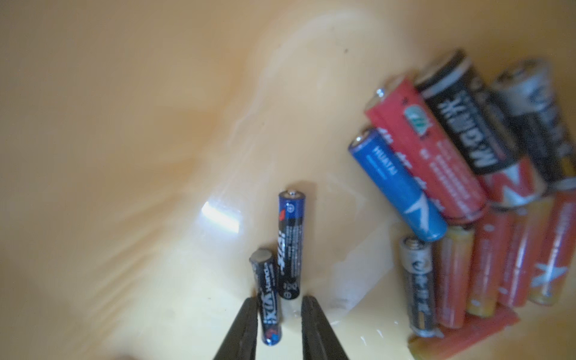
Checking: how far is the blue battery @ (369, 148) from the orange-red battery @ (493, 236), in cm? 5.2 centimetres.
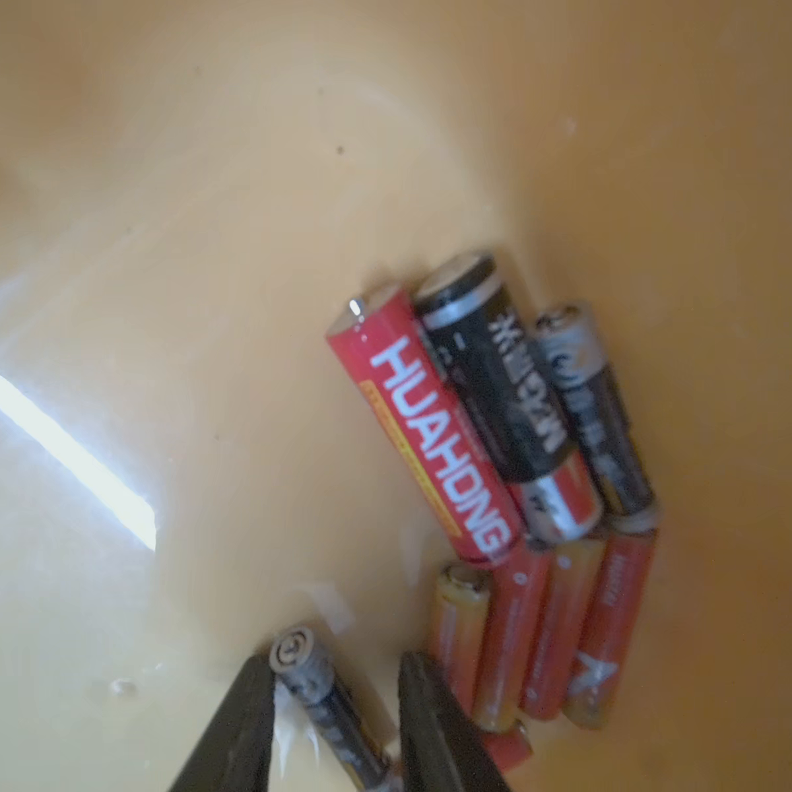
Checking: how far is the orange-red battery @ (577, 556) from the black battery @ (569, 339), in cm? 3.8 centimetres.
